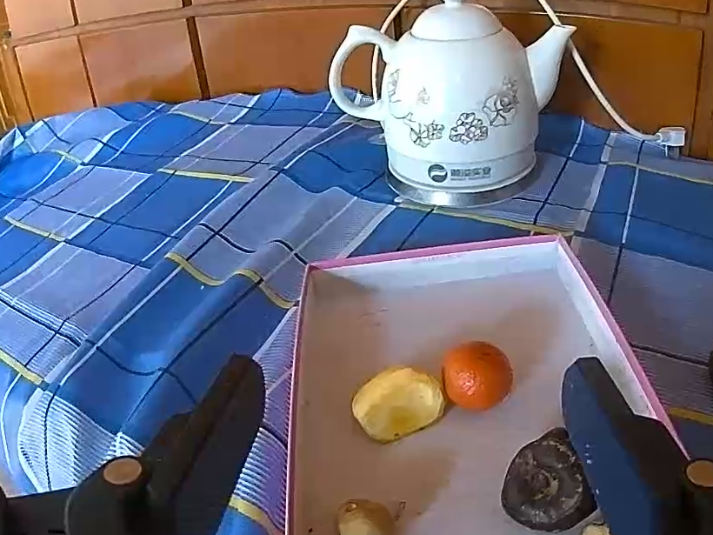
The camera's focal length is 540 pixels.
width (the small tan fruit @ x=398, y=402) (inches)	1.9
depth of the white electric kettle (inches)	17.5
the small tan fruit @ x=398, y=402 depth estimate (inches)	10.8
